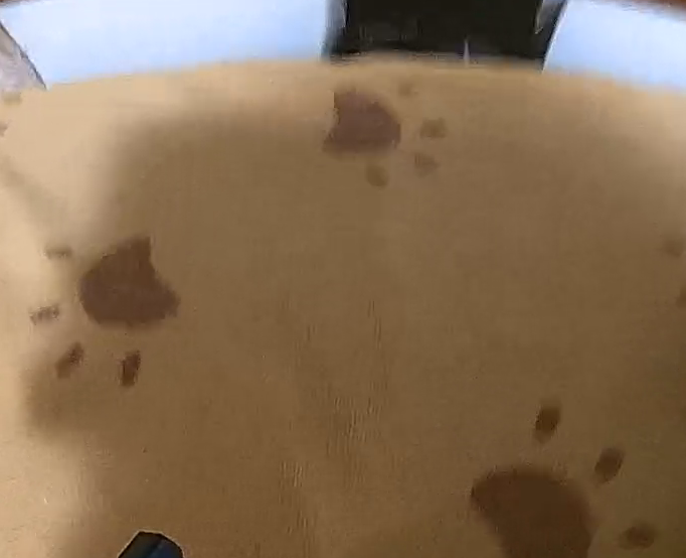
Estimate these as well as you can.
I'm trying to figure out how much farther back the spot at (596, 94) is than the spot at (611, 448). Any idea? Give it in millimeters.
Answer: The spot at (596, 94) is 125 mm farther back.
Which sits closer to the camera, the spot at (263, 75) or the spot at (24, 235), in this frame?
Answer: The spot at (24, 235), by the look of it.
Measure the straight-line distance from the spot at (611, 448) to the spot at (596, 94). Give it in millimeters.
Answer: ~209 mm
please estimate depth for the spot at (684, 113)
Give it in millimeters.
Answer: I'd estimate 310 mm.
